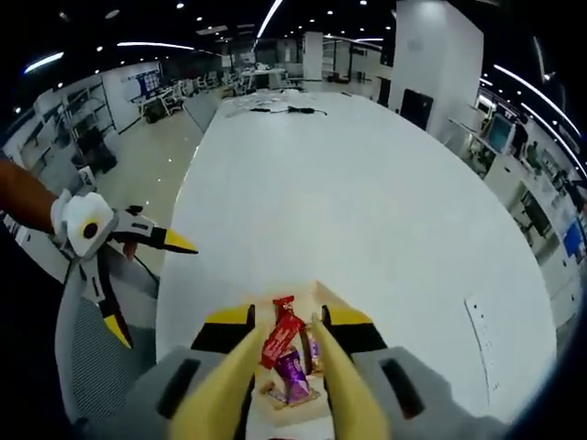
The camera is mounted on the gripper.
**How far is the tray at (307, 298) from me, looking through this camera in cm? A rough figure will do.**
The z-distance from the camera to the tray at (307, 298) is 28 centimetres.

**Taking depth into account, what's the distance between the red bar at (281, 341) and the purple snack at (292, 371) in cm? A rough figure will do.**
The distance separating the red bar at (281, 341) and the purple snack at (292, 371) is roughly 5 centimetres.

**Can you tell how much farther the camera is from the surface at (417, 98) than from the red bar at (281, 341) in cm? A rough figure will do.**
From the camera, the surface at (417, 98) is more distant than the red bar at (281, 341) by 145 centimetres.

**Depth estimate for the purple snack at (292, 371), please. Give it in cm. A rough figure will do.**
The purple snack at (292, 371) sits 19 centimetres from the camera.

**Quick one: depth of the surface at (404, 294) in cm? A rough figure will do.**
The distance between the camera and the surface at (404, 294) comes out to 28 centimetres.

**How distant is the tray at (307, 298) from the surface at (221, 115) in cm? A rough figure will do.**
The straight-line distance between the surface at (221, 115) and the tray at (307, 298) is 106 centimetres.

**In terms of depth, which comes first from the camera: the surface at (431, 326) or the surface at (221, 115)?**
Depth-wise, of the surface at (431, 326) and the surface at (221, 115), the nearer is the surface at (431, 326).

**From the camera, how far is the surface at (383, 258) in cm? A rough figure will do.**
Relative to the camera, the surface at (383, 258) sits at a depth of 33 centimetres.

